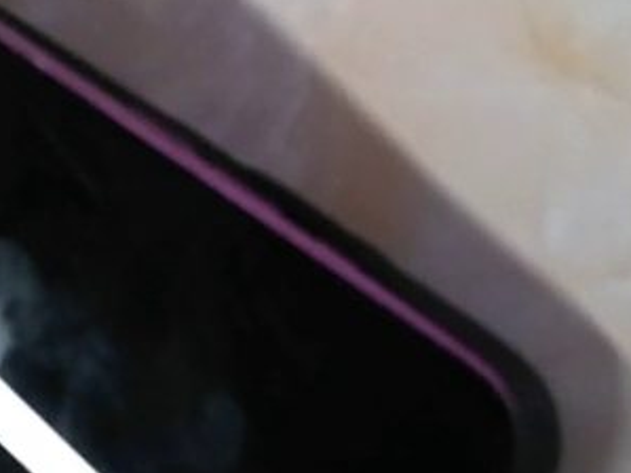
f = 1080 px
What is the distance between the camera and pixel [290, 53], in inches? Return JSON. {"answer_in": 6.7}
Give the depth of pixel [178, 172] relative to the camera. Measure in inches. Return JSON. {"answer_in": 5.3}
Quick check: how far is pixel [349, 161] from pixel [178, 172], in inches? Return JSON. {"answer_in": 1.4}
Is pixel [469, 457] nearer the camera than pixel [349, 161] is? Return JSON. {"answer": true}
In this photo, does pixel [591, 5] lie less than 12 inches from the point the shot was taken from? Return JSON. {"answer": true}
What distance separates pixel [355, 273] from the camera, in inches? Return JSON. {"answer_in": 5.1}
